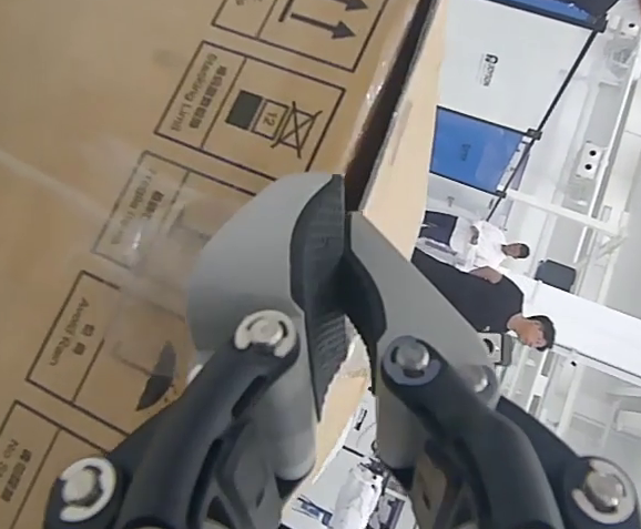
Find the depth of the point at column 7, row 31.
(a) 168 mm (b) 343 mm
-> a
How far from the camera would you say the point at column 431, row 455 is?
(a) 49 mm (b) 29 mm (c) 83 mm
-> c
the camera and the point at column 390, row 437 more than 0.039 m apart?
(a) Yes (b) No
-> a
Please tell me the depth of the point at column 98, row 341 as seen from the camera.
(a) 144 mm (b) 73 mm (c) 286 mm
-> a
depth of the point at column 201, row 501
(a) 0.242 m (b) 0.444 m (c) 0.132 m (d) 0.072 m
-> d
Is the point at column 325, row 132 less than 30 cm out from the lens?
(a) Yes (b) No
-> a
